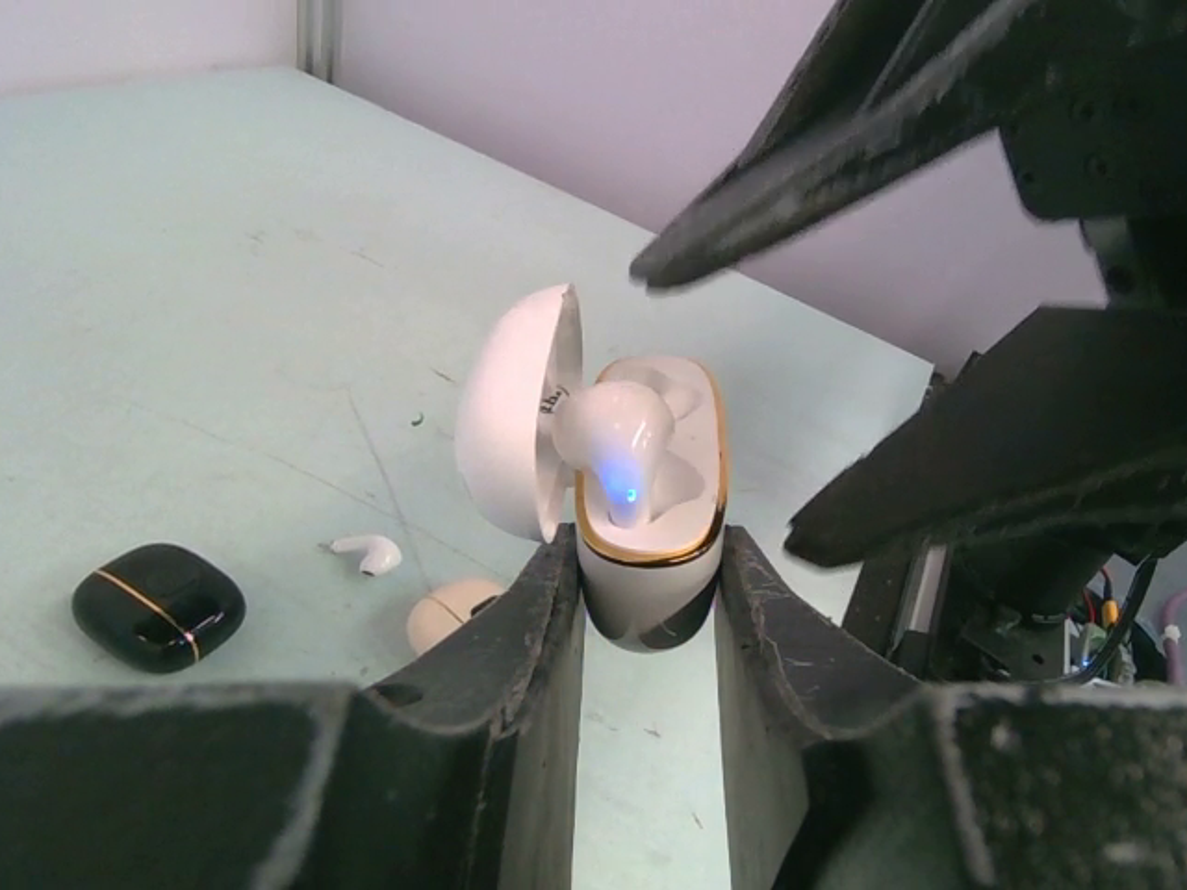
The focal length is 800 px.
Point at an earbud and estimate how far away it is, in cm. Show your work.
Location: (614, 425)
Edge pixels: (550, 434), (660, 462)
Size in pixels = √((660 − 550)² + (462 − 434)²) = 114 px
Physical size ≈ 1.6 cm
Distance = focal length × physical size ÷ size in pixels = 800 × 1.6 ÷ 114 = 11.2 cm
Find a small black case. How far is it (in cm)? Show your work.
Location: (154, 607)
Edge pixels: (112, 560), (207, 655)
Size in pixels = √((207 − 112)² + (655 − 560)²) = 134 px
Physical size ≈ 5.1 cm
Distance = focal length × physical size ÷ size in pixels = 800 × 5.1 ÷ 134 = 30.4 cm
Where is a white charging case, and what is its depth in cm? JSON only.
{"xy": [651, 564], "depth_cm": 11.0}
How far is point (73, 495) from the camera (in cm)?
33.8
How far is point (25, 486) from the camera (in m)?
0.33
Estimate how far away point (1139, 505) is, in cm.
11.4
